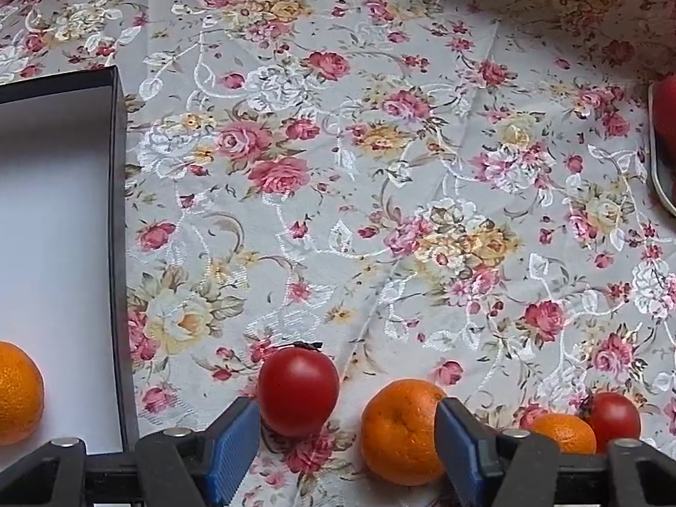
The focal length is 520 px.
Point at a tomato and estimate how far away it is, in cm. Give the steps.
Location: (298, 391)
Opposite edges: (284, 437), (309, 345)
Size in the image = √((309 − 284)² + (437 − 345)²) = 95 px
Actual size ≈ 3.8 cm
Depth = focal length × actual size / size in the image = 520 × 3.8 / 95 = 20.8 cm
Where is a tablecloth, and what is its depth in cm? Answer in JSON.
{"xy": [417, 150], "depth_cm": 27.3}
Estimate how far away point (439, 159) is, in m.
0.27
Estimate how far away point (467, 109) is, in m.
0.29
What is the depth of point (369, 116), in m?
0.28
